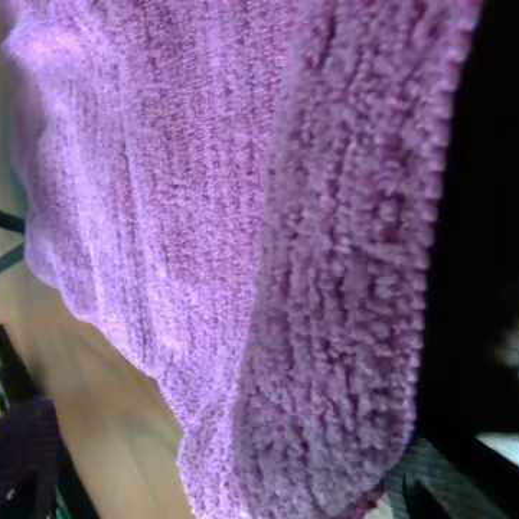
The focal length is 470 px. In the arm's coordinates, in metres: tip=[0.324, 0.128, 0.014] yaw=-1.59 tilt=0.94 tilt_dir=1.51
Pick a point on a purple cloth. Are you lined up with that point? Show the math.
Purple cloth: pixel (232, 137)
Spot straight below the gripper: (234, 417)
Offset right in the image ≈ -0.031 m
Offset up in the image ≈ 0.052 m
Image right, in the arm's axes = (cos(yaw), sin(yaw)) = (cos(-1.59), sin(-1.59)) = (-0.019, -1.000)
Image up, in the arm's axes = (-sin(yaw), cos(yaw)) = (1.000, -0.019)
Move = offset right × image right + offset up × image up = -0.031 × (-0.019, -1.000) + 0.052 × (1.000, -0.019) = (0.053, 0.030) m
Goal = tip + move = (0.324, 0.128) + (0.053, 0.030) = (0.377, 0.158) m
Length of the move = √(0.053² + 0.030²) = 0.061 m
Lined up (within 0.02 m)? 0.061 ≥ 0.02, so no
